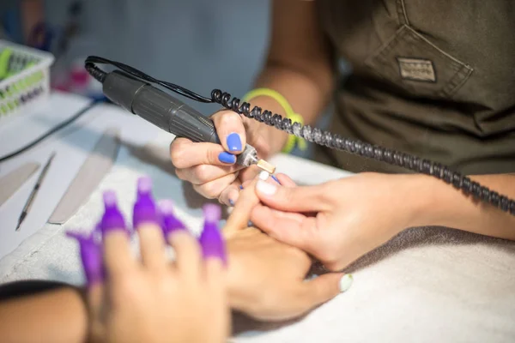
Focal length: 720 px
Give the true size of the manicure drill handpiece along its longest axis. I need it in centimetres.
Best guess, 14.8 centimetres.
Give the true size of the yellow bracelet along its longest axis. I need it in centimetres.
Best guess, 7.1 centimetres.
Is the breadth of the manicure drill handpiece smaller than 5.2 centimetres?
Yes.
Given the manicure drill handpiece and the yellow bracelet, return the one farther from the camera.
The yellow bracelet is the farther one.
